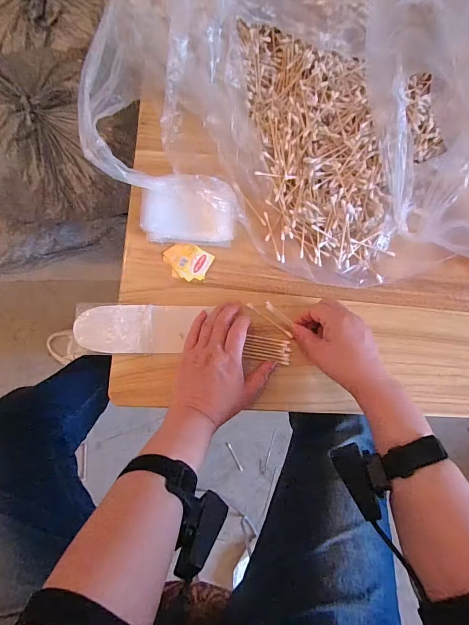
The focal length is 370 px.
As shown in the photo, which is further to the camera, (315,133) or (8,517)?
(315,133)

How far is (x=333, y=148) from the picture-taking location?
0.497 metres

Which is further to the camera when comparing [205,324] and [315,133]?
[315,133]

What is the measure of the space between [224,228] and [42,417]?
36.7 cm

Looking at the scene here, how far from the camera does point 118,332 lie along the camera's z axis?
1.488ft

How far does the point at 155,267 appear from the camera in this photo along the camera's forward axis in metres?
0.482

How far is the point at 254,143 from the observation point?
19.50 inches

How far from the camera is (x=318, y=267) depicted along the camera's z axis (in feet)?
1.630

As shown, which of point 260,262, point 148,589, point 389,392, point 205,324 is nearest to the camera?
point 148,589

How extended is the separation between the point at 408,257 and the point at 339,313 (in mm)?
169

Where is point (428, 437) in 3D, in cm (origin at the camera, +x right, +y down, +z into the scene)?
(18.4, 11.9, 34.9)

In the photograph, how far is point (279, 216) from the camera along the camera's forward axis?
0.499 metres

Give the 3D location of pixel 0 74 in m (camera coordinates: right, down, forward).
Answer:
(-0.455, -0.463, 0.715)

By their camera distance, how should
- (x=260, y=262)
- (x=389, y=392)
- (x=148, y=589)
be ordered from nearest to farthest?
(x=148, y=589), (x=389, y=392), (x=260, y=262)

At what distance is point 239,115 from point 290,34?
139 millimetres

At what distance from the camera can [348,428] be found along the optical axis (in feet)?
1.755

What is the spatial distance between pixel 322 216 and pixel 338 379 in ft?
0.709

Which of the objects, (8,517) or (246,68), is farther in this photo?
(246,68)

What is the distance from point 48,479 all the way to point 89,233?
25.94 inches

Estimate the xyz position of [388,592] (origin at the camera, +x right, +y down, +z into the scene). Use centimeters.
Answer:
(18.5, 33.5, 43.9)

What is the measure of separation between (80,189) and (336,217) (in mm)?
569

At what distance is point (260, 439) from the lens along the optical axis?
3.027ft

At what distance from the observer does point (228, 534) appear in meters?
0.856
